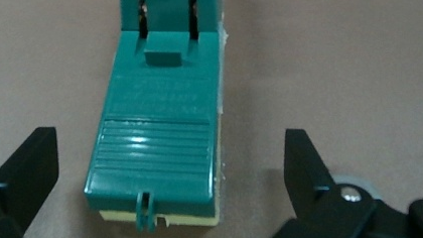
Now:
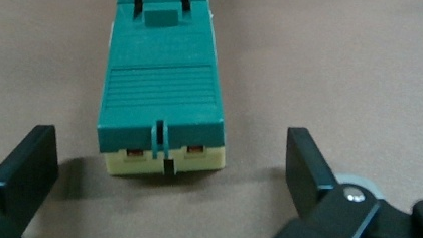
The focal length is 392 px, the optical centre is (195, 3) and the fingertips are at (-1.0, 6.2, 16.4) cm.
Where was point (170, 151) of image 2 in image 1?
[159, 213]
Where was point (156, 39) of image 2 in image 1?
[155, 84]
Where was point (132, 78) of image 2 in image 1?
[125, 132]
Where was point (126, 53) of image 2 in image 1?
[122, 100]
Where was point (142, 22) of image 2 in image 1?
[143, 59]
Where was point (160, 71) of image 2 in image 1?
[155, 126]
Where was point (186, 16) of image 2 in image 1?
[192, 52]
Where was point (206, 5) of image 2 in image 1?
[218, 37]
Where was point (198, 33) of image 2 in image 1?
[202, 79]
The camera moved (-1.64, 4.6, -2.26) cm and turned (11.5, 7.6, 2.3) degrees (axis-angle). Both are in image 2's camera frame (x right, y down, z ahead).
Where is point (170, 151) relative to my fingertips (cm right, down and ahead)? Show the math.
Match in image 1: (159, 213)
Lens distortion: small
Without the rotation = (159, 213) rotated by (-11.5, -7.6, -2.3) degrees = (108, 337)
Shift in y = 337 − 151 = 186 px
Pixels from centre = 337 − 3 = 334 px
Depth = (focal length × move down − pixels from centre × move ahead) / shift = (392 × 4.6 − 334 × (-2.26)) / 186 = (1803.2 − (-754.84)) / 186 = 2558.04 / 186 = 13.8 cm
Right of the camera = (x − centre x) × depth / focal length = (170 − 195) × 13.8 / 392 = -0.9 cm
Down from the camera = (y − centre y) × depth / focal length = (151 − 3) × 13.8 / 392 = 5.2 cm
From the fingertips = (right, down, depth) − fingertips = (-0.9, 5.2, 13.8) − (-1.0, 6.2, 16.4) = (0.1, -1.0, -2.6) cm
Would closing now pinch that exact spot? maybe
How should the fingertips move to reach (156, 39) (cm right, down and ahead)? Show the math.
Match in image 1: (155, 84)
Lens distortion: small
Without the rotation = (155, 84) rotated by (-11.5, -7.6, -2.3) degrees = (102, 177)
Shift in y = 177 − 39 = 138 px
Pixels from centre = 177 − 3 = 174 px
Depth = (focal length × move down − pixels from centre × move ahead) / shift = (392 × 4.6 − 174 × (-2.26)) / 138 = (1803.2 − (-393.24)) / 138 = 2196.44 / 138 = 15.9 cm
Right of the camera = (x − centre x) × depth / focal length = (156 − 195) × 15.9 / 392 = -1.6 cm
Down from the camera = (y − centre y) × depth / focal length = (39 − 3) × 15.9 / 392 = 1.5 cm
From the fingertips = (right, down, depth) − fingertips = (-1.6, 1.5, 15.9) − (-1.0, 6.2, 16.4) = (-0.6, -4.7, -0.5) cm
Would closing now pinch that exact spot? no
